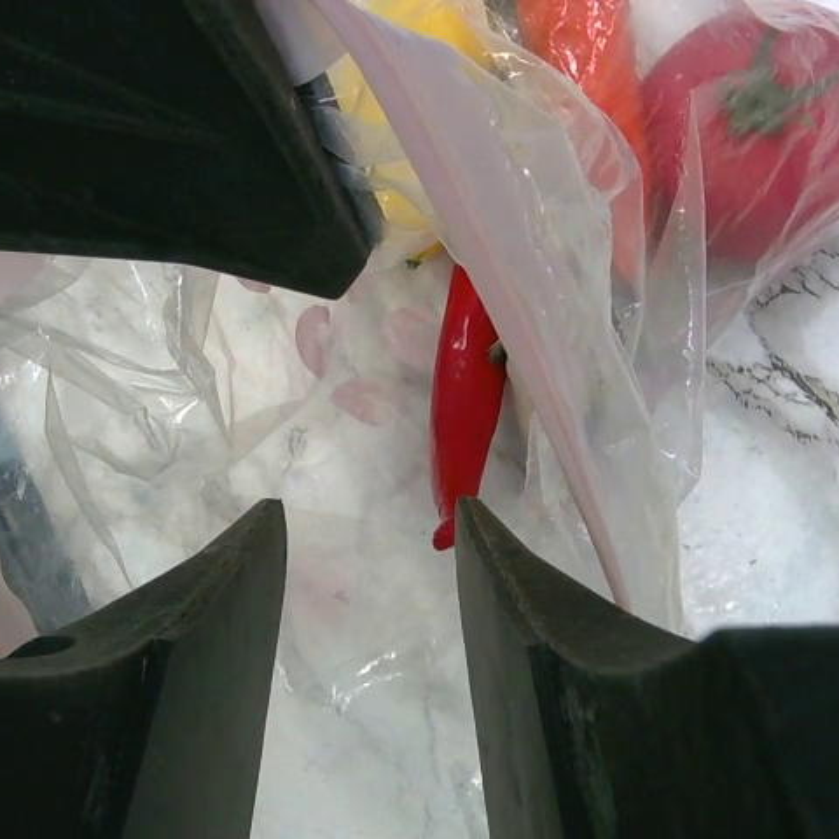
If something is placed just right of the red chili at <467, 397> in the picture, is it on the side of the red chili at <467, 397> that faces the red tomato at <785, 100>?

Yes.

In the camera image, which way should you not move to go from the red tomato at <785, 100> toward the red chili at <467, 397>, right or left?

Right.

